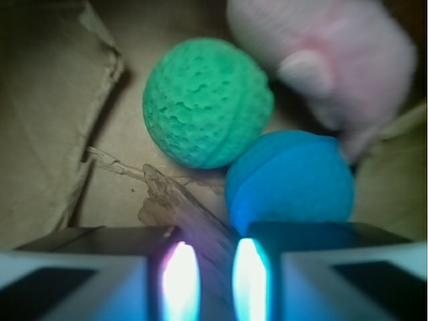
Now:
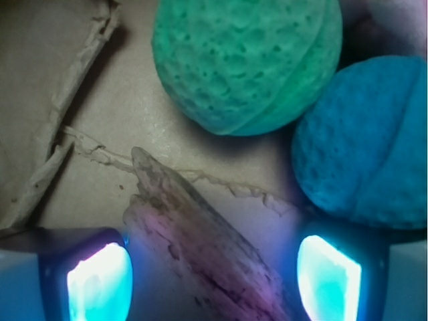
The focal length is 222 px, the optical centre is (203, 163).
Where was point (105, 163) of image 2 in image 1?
[120, 173]
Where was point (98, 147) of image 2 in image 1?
[115, 161]
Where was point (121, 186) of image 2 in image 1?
[132, 190]
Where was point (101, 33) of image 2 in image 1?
[111, 76]
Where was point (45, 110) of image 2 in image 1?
[73, 135]
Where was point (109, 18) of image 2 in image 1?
[116, 64]
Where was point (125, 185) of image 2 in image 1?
[135, 189]
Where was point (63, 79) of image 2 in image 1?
[87, 114]
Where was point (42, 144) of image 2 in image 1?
[74, 161]
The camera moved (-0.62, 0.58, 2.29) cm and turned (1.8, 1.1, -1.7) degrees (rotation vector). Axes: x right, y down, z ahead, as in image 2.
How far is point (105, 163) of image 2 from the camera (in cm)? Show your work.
In image 1: (120, 173)
Lens distortion: small
Without the rotation = (120, 173) rotated by (-1.8, -1.1, 1.7) degrees = (115, 178)
Shift in y = 178 - 163 = 15 px
Pixels from centre = 178 - 163 = 15 px
Depth = (focal length × move down - pixels from centre × move ahead) / shift = (222 × 0.58 - 15 × 2.29) / 15 = (128.76 - 34.35) / 15 = 94.41 / 15 = 6.3 cm
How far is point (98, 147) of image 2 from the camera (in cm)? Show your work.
In image 1: (115, 161)
Lens distortion: small
Without the rotation = (115, 161) rotated by (-1.8, -1.1, 1.7) degrees = (110, 165)
Shift in y = 165 - 147 = 18 px
Pixels from centre = 165 - 163 = 2 px
Depth = (focal length × move down - pixels from centre × move ahead) / shift = (222 × 0.58 - 2 × 2.29) / 18 = (128.76 - 4.58) / 18 = 124.18 / 18 = 6.9 cm
